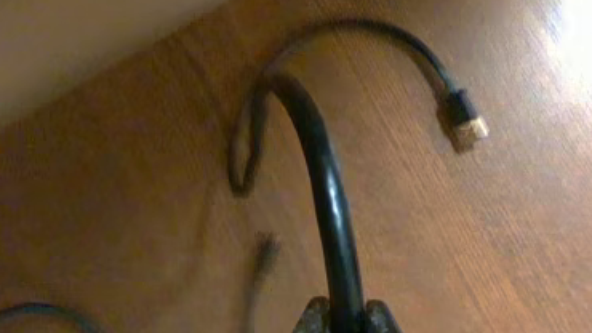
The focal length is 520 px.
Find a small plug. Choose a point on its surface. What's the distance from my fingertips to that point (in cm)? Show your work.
Where the fingertips would meet: at (350, 323), depth ~ 9.5 cm
Small plug: at (469, 128), depth ~ 32.6 cm
Forward = object depth - fingertip depth = 32.6 - 9.5 = 23.1 cm
Right of the fingertips ~ 7.4 cm
Down from the fingertips ~ -3.7 cm
Total distance = sqrt(forward**2 + right**2 + down**2) = sqrt(23.1**2 + 7.4**2 + (-3.7)**2) = 24.5 cm
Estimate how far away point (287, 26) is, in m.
0.356
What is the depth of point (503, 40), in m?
0.332
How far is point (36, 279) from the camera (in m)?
0.355
